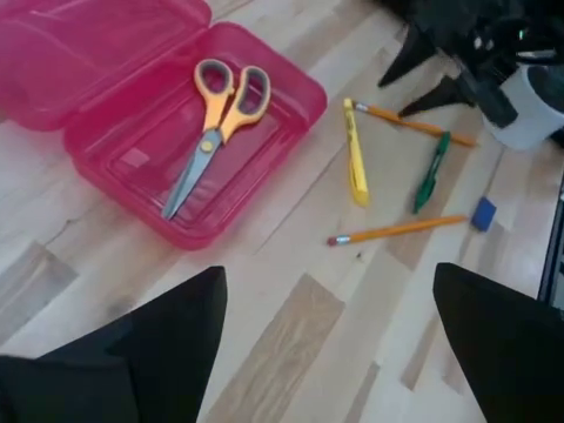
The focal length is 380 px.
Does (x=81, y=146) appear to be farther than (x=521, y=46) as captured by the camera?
No

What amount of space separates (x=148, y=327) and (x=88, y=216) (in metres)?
0.26

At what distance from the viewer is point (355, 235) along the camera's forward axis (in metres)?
0.36

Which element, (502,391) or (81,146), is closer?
(502,391)

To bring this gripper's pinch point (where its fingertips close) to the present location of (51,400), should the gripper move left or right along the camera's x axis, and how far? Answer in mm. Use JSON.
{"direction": "left", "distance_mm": 39}

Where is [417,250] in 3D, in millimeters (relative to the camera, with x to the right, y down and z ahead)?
(138, 40, 383)

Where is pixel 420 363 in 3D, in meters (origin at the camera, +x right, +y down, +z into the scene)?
(0.121, 0.134, 0.327)

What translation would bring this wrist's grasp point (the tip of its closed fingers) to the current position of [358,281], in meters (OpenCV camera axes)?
(0.057, 0.044, 0.235)

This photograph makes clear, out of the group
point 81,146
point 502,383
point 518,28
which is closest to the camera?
point 502,383

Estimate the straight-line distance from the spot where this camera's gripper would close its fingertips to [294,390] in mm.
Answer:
209

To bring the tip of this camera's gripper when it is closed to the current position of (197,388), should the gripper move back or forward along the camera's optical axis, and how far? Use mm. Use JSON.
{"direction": "back", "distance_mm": 24}

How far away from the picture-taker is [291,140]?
38.9 centimetres

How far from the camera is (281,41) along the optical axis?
0.45 metres

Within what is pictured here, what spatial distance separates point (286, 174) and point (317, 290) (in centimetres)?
11.6

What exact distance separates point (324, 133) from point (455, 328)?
33.8 centimetres

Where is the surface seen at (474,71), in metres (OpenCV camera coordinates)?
(0.186, -0.136, 0.361)

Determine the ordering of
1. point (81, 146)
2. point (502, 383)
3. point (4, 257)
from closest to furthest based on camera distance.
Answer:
point (502, 383)
point (4, 257)
point (81, 146)

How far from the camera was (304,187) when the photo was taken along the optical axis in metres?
0.37

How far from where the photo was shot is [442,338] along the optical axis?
1.139 feet

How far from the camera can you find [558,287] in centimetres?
44.4

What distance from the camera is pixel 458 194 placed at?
44.2 centimetres

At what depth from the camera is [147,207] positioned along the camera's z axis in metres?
0.29

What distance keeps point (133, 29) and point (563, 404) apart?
1.394ft

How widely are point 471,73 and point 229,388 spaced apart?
1.162 feet

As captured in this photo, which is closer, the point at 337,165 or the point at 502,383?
the point at 502,383

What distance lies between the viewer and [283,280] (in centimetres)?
32.1

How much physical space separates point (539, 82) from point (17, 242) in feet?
1.94
